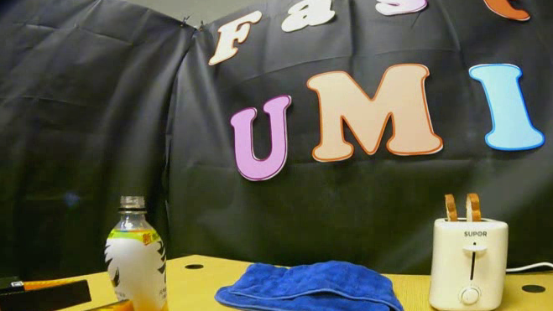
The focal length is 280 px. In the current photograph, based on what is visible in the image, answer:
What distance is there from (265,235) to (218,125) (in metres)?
0.52

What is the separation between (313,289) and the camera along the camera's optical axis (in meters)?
0.37

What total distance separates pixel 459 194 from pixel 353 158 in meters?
0.30

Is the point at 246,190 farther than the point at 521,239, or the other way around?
the point at 246,190

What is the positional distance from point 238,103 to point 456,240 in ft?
2.94

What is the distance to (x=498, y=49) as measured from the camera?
51.7cm

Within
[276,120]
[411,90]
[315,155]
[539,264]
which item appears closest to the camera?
[539,264]

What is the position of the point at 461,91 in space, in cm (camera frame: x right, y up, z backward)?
(46.5, 22.6, -57.4)

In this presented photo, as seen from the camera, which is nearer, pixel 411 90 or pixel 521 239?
pixel 521 239

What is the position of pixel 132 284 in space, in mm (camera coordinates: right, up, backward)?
(-142, -122, -196)

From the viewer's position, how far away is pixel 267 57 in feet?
3.24

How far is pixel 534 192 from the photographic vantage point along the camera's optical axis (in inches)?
15.78

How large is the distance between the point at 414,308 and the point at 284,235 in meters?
0.51

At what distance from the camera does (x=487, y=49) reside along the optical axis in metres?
0.54

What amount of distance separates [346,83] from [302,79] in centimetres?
16.3

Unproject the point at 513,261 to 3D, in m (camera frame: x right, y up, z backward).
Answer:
(0.553, -0.250, -0.394)

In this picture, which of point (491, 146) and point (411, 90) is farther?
point (411, 90)

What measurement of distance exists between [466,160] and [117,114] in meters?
1.36

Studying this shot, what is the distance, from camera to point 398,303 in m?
0.31

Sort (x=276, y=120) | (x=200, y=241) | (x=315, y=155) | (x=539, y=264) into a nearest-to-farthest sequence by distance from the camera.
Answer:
(x=539, y=264) < (x=315, y=155) < (x=276, y=120) < (x=200, y=241)

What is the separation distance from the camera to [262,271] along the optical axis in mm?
515

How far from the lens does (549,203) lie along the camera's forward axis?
369 mm

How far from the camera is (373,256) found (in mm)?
630
